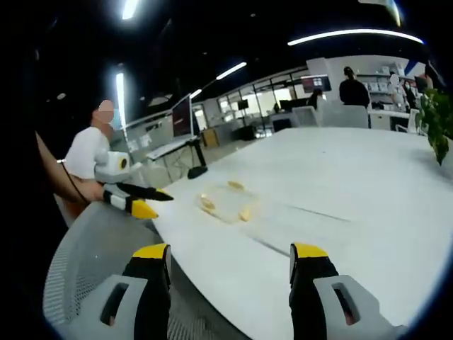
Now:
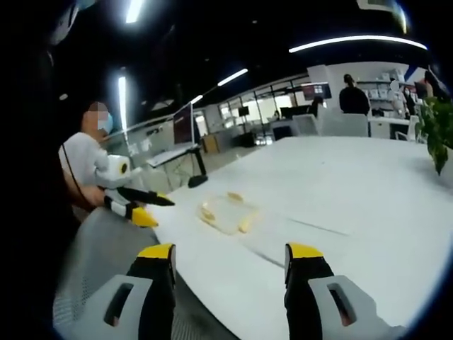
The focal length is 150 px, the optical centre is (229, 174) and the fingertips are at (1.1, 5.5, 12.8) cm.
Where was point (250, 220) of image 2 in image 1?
[252, 209]
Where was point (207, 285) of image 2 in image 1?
[209, 276]
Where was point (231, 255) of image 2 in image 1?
[233, 244]
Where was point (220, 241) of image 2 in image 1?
[221, 230]
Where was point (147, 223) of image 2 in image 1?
[147, 215]
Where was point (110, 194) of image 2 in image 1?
[110, 188]
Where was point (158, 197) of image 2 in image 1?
[157, 192]
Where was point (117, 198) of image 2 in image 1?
[116, 192]
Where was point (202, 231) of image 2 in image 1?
[203, 221]
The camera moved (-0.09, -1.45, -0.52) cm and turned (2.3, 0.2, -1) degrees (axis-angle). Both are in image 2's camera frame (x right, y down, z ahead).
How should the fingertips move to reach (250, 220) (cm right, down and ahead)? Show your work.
Match in image 1: (252, 209)
Lens distortion: small
With the camera's turn undone = (252, 209) rotated by (-2.3, -0.2, 1) degrees = (251, 216)
Parallax in y = 216 − 220 = -4 px, too small to triangulate
Estimated depth ≈ 33.3 cm
Right of the camera ≈ 5.0 cm
Down from the camera ≈ 10.6 cm
Offset = (right, down, depth) − fingertips = (5.0, 10.6, 33.3) − (1.1, 5.5, 12.8) = (3.9, 5.1, 20.5) cm
Would the fingertips close on that exact spot? no
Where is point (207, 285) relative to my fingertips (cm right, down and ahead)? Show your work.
Match in image 1: (209, 276)
Lens distortion: too large to triangulate
Estimated depth ≈ 19.4 cm
Right of the camera ≈ -3.5 cm
Down from the camera ≈ 18.0 cm
Offset = (right, down, depth) − fingertips = (-3.5, 18.0, 19.4) − (1.1, 5.5, 12.8) = (-4.6, 12.5, 6.6) cm
Would the fingertips close on that exact spot? no
